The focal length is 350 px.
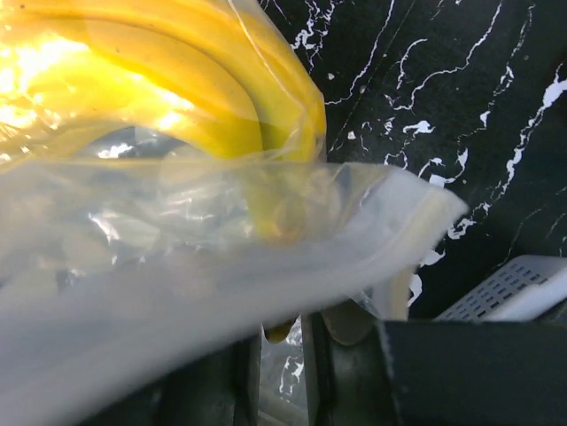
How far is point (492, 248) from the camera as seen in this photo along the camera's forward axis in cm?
29.2

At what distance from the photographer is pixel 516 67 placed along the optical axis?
257 mm

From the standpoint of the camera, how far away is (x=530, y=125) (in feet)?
0.872

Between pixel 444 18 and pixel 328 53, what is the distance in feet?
0.290

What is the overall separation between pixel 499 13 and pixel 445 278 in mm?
209

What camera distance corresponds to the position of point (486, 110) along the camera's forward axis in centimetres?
26.7

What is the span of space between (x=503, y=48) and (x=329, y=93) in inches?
5.21

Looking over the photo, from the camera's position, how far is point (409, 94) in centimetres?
27.0

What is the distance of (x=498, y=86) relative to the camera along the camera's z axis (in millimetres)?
262

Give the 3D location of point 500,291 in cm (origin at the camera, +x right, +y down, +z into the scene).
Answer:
(15.5, 5.4, 24.8)

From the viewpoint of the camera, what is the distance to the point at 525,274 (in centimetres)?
24.1

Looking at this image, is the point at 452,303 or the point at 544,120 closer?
the point at 544,120

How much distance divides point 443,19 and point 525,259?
0.635 ft

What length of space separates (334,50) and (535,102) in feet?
0.520

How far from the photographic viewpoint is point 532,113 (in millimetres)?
264

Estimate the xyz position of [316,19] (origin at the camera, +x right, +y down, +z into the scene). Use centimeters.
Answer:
(2.3, -15.1, 26.4)

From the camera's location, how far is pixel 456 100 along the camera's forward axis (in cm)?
26.7

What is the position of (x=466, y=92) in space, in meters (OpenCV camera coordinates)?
(0.138, -0.096, 0.265)

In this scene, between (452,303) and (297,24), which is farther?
(452,303)

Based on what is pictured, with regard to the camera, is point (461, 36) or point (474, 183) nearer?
point (461, 36)

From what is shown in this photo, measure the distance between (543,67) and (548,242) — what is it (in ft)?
0.453
